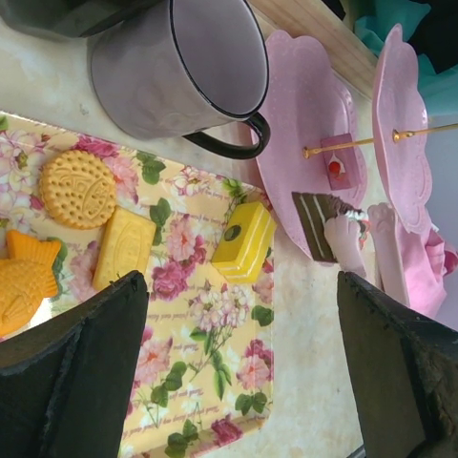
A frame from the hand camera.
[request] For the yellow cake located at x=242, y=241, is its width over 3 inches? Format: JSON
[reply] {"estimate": false}
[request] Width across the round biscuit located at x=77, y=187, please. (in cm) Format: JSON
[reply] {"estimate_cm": 4.7}
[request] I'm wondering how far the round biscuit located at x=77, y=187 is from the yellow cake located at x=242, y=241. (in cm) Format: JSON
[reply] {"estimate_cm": 14.1}
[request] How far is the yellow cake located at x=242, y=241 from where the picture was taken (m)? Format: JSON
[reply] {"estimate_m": 0.339}
